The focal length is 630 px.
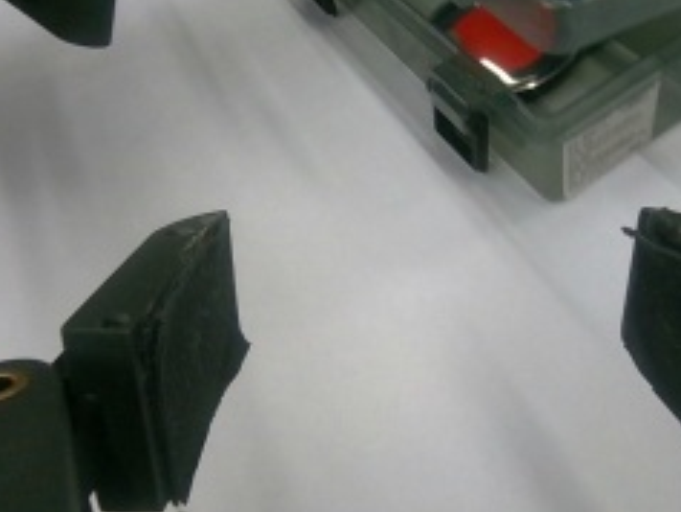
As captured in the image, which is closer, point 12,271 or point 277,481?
point 277,481

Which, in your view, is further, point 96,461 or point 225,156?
point 225,156

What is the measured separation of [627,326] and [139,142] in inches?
9.18

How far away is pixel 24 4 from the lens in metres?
0.168

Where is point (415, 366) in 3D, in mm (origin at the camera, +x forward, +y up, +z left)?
(181, -32, -22)

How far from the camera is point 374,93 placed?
0.820 ft

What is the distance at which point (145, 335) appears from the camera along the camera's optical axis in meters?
0.072

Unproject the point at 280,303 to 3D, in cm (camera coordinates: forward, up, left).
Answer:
(20.9, -1.6, 2.0)

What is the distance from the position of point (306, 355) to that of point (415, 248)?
49 millimetres

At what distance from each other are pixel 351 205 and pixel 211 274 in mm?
133

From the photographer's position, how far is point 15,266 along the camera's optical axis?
261mm

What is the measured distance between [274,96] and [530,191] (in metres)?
0.121

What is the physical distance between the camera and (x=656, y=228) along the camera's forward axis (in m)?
0.092

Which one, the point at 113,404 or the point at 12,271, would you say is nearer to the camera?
the point at 113,404

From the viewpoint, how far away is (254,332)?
20.6 centimetres

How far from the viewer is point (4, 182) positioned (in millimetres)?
295

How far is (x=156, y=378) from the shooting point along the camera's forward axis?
0.242ft

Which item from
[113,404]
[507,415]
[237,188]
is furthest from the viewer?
[237,188]

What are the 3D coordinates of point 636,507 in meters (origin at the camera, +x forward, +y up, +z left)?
(0.143, -0.060, -0.071)

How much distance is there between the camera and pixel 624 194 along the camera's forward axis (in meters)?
0.191

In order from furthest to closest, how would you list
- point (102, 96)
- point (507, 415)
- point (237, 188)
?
point (102, 96)
point (237, 188)
point (507, 415)

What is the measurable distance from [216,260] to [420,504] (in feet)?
0.325

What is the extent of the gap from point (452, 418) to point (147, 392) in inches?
4.46
